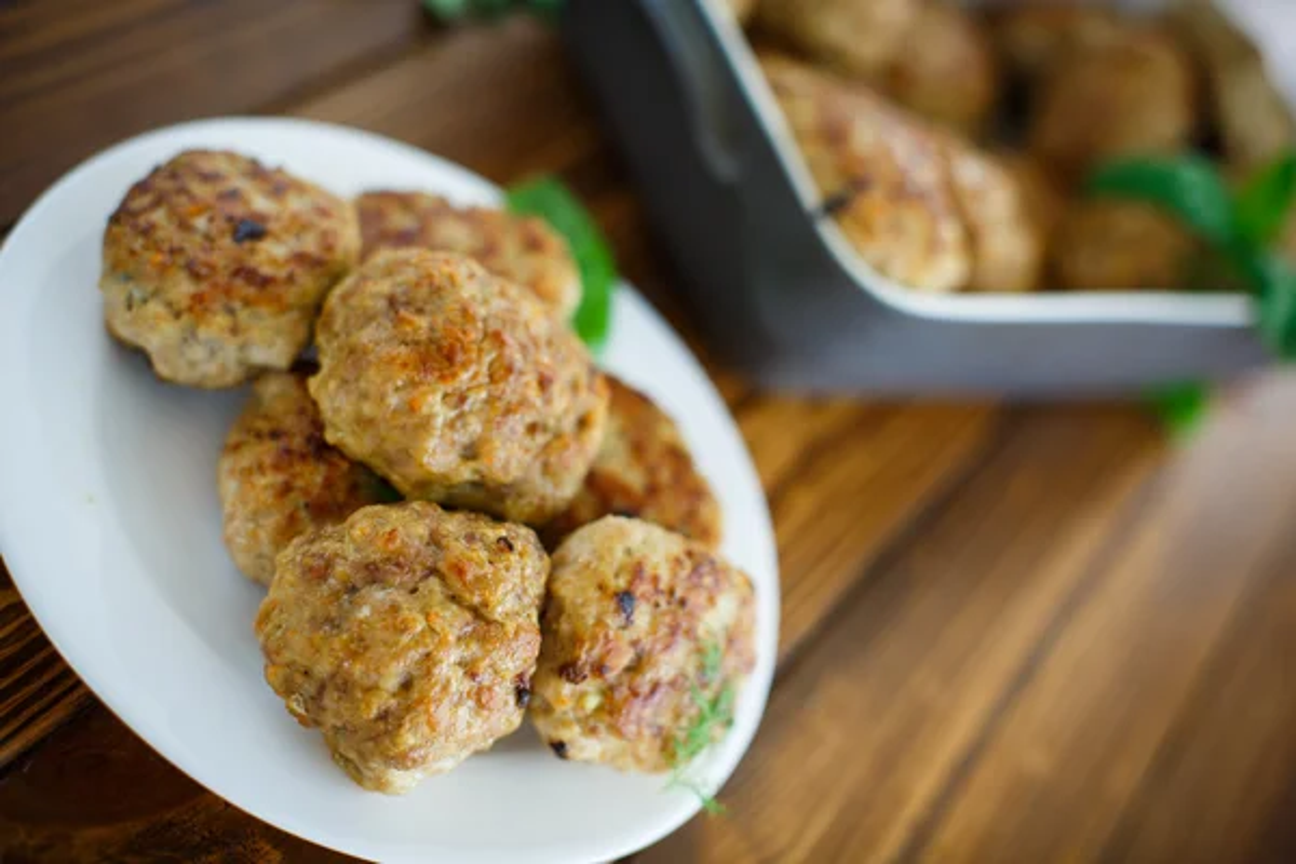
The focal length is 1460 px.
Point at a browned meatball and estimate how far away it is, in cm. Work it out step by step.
Pixel: (459, 385)
Endpoints: (329, 299), (584, 471)
Size in the image = √((584 − 329)² + (471 − 299)²) = 308 px
Real size ≈ 6.1 cm
Depth = focal length × real size / size in the image = 1460 × 6.1 / 308 = 28.9 cm
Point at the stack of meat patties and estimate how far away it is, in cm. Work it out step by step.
Pixel: (430, 476)
Endpoints: (165, 165), (683, 761)
Size in the image = √((683 − 165)² + (761 − 165)²) = 790 px
Real size ≈ 15.6 cm
Depth = focal length × real size / size in the image = 1460 × 15.6 / 790 = 28.8 cm
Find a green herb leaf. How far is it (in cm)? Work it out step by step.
Pixel: (582, 249)
Endpoints: (541, 178), (605, 340)
Size in the image = √((605 − 541)² + (340 − 178)²) = 174 px
Real size ≈ 4.6 cm
Depth = focal length × real size / size in the image = 1460 × 4.6 / 174 = 38.6 cm
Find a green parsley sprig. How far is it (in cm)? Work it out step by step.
Pixel: (705, 726)
Endpoints: (703, 806), (718, 642)
Size in the image = √((718 − 703)² + (806 − 642)²) = 165 px
Real size ≈ 3.3 cm
Depth = focal length × real size / size in the image = 1460 × 3.3 / 165 = 29.2 cm
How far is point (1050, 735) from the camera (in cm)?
41.4
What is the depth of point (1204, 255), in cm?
45.7
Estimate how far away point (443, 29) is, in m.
0.450
